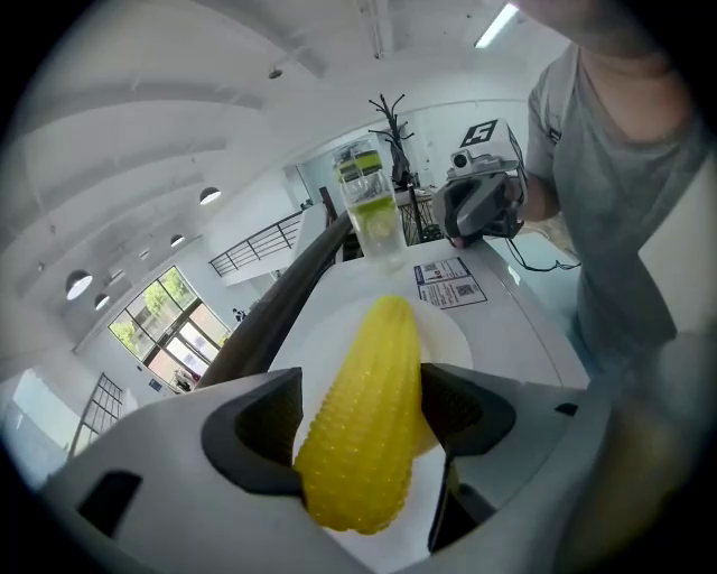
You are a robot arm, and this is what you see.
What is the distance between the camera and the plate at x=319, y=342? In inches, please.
6.9 in
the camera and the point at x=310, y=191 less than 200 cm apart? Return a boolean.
false
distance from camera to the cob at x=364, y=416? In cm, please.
6.2 cm
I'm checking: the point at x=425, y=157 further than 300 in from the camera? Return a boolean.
false
